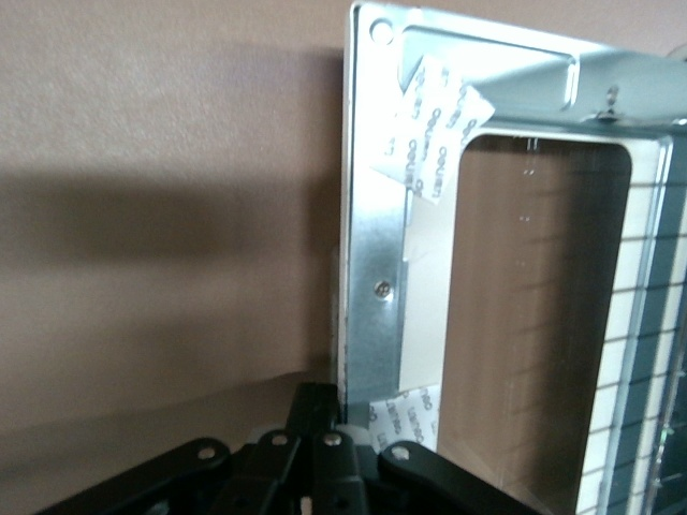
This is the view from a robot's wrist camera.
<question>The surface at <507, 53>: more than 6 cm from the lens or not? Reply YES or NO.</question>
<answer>YES</answer>
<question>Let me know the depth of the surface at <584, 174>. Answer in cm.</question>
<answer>About 20.3 cm</answer>
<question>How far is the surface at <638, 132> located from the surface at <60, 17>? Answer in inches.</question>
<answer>About 8.1 in</answer>
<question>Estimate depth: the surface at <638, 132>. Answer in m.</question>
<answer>About 0.165 m</answer>
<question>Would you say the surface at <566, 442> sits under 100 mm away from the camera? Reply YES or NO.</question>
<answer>NO</answer>
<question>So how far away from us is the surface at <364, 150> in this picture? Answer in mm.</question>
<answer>About 123 mm</answer>
